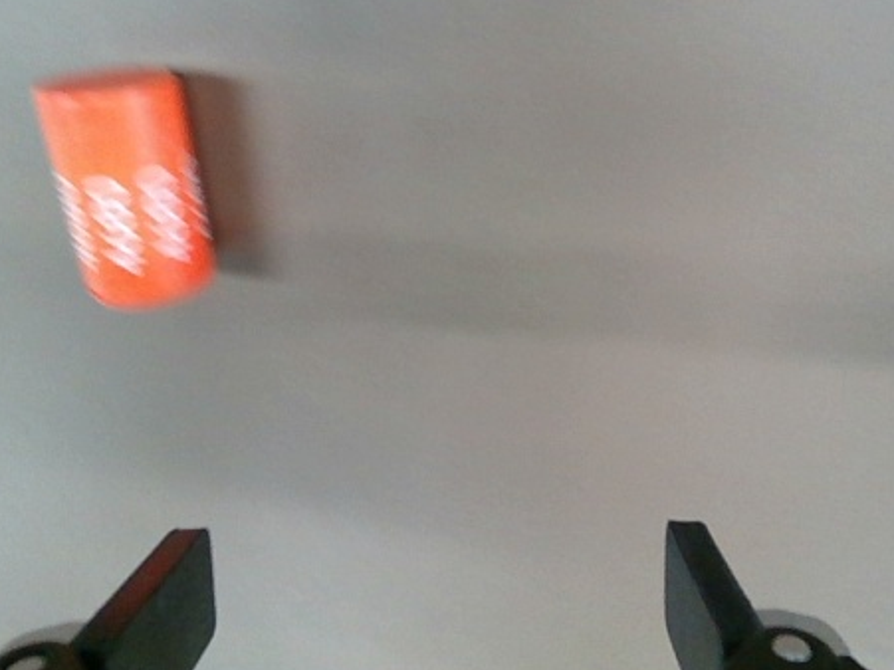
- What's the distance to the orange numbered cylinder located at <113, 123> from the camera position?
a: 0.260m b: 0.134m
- a
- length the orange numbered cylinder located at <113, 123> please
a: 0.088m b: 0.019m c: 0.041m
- a
